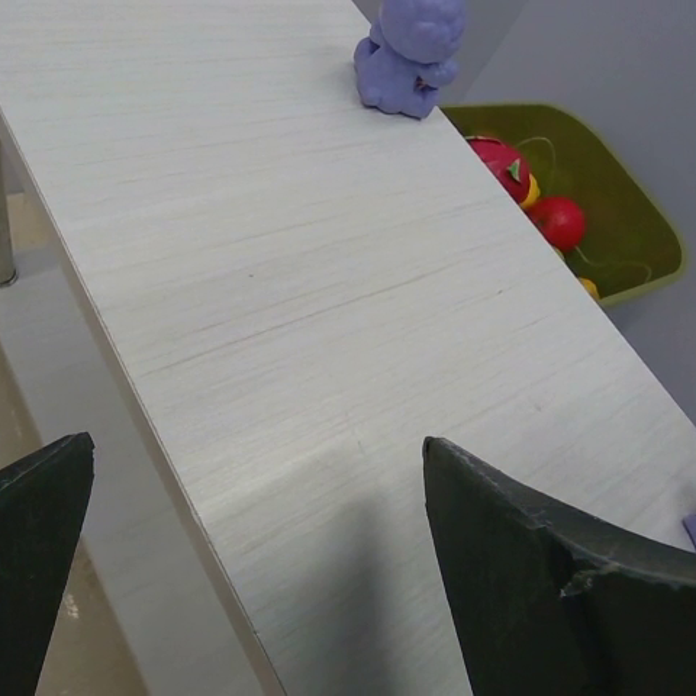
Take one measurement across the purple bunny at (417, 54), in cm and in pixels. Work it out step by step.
True span: about 4.4 cm
Opposite edges: (358, 45), (454, 61)
Span in the image = sqrt((454 - 358)^2 + (61 - 45)^2) = 97 px
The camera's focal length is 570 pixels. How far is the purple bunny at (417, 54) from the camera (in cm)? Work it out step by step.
Depth = focal length * true span / span in the image = 570 * 4.4 / 97 = 25.9 cm
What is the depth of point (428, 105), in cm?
26.0
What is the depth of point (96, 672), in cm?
41.2
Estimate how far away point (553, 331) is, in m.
0.226
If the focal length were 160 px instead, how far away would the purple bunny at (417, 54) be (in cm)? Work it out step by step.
Depth = focal length * true span / span in the image = 160 * 4.4 / 97 = 7.3 cm
